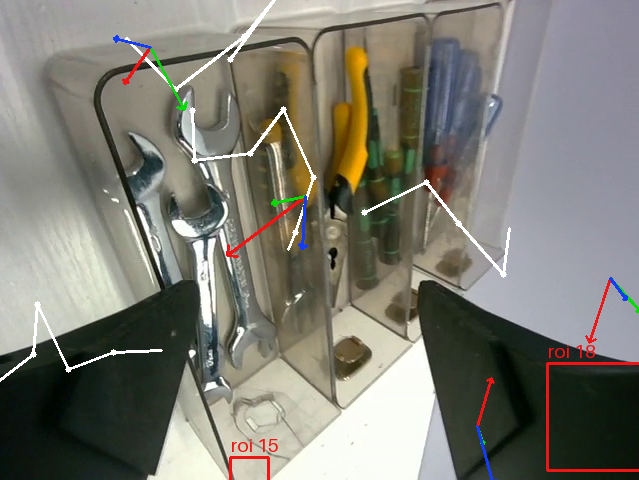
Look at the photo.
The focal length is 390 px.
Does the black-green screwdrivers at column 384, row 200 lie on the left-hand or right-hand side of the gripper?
Right, that's it.
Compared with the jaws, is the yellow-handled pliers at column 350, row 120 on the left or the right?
Right.
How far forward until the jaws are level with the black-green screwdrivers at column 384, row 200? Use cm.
13.4 centimetres ahead.
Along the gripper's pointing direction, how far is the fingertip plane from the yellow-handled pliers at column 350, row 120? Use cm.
12.4 centimetres from the fingertips.
